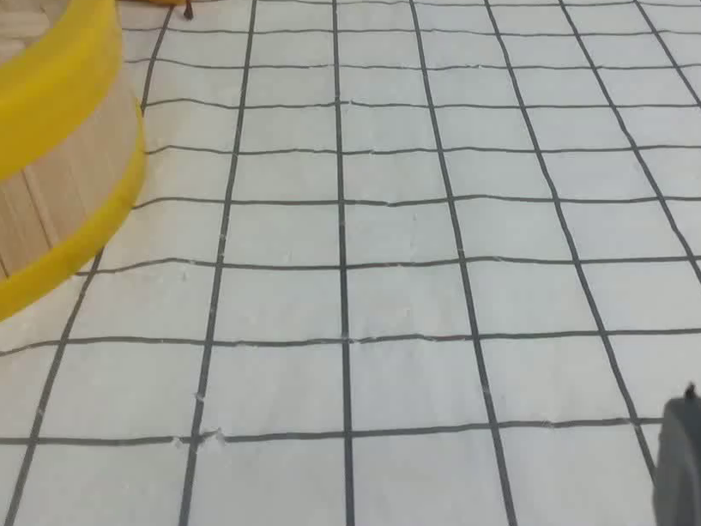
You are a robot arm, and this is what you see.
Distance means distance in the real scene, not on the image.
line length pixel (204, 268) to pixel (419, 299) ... 3 inches.
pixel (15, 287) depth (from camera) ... 11 inches.
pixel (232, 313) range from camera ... 12 inches.
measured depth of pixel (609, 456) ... 10 inches.
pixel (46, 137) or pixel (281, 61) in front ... Pixel (46, 137).
